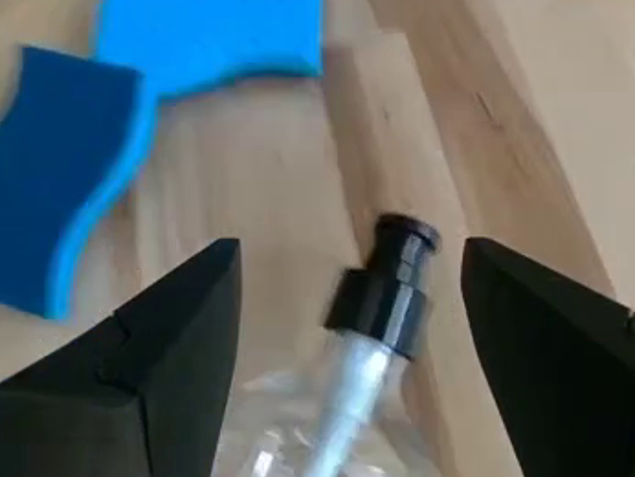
Scanning the photo bottom row first and moving up, which gets encountered earlier, the sponge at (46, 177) or the bottle at (320, 433)? Answer: The bottle
Going from the bottom of the image toward the top, which do you get to later: the sponge or the bottle at (320, 433)? Answer: The sponge
To reach the sponge from the image centre, should the gripper move towards or away from the image's right edge? Answer: Away from
Rotate this picture by 180°. Which side is the bottle at (320, 433) on relative to the sponge, right or left? Answer: Left
